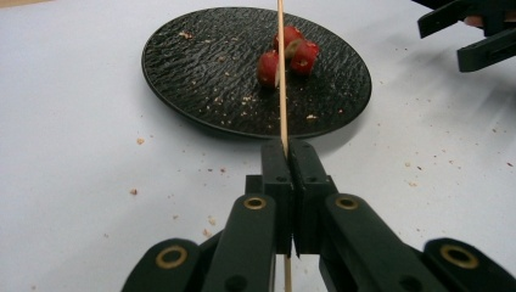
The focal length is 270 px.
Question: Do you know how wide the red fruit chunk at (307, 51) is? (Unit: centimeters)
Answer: roughly 1.9 centimeters

